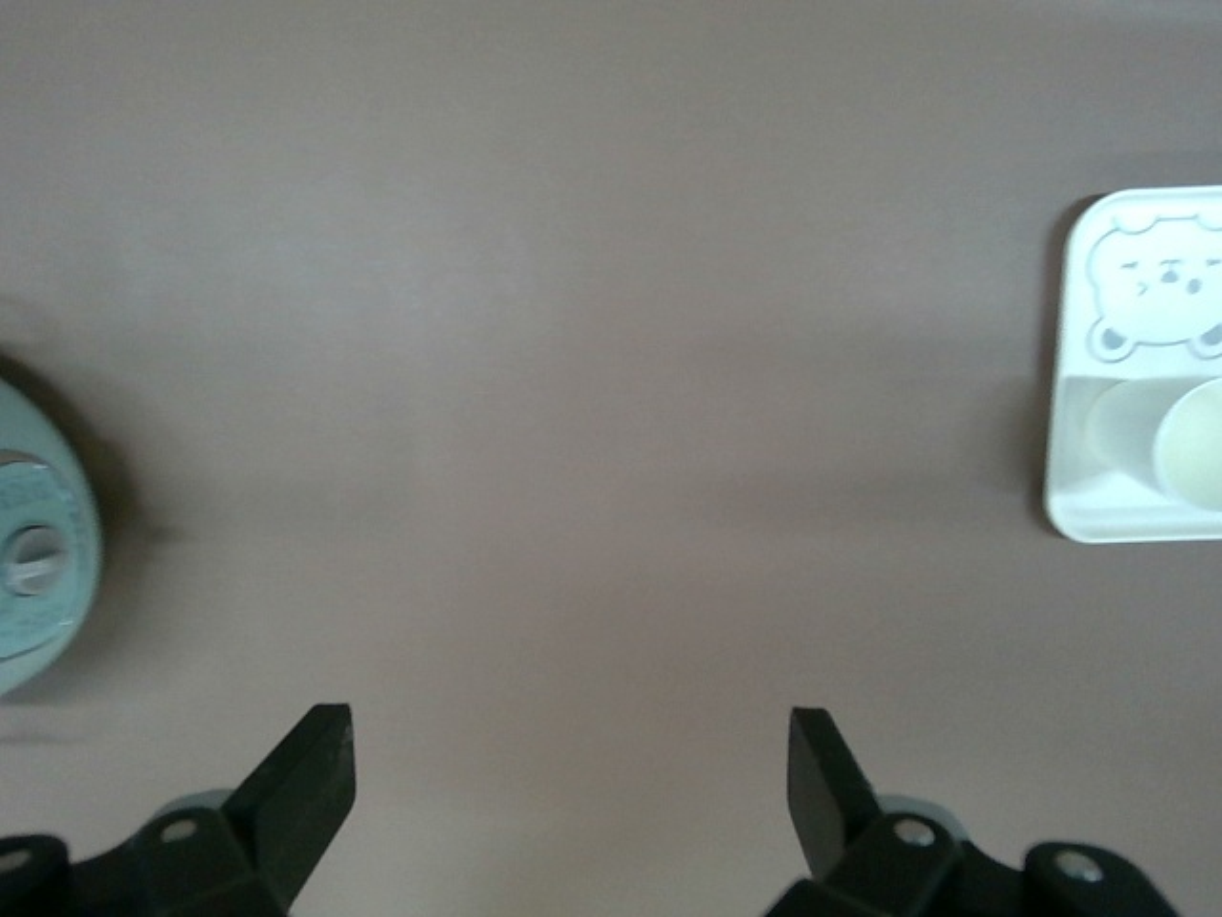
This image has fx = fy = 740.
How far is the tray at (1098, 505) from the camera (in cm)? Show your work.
True span ~ 22.2 cm
Opposite edges: (1132, 190), (1132, 541)
Span in pixels = 541 - 190 = 351 px
Distance from the camera = focal length * true span / span in pixels = 740 * 22.2 / 351 = 46.8 cm
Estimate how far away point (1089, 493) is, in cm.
48.3
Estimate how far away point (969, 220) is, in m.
0.46
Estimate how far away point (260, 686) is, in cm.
53.4
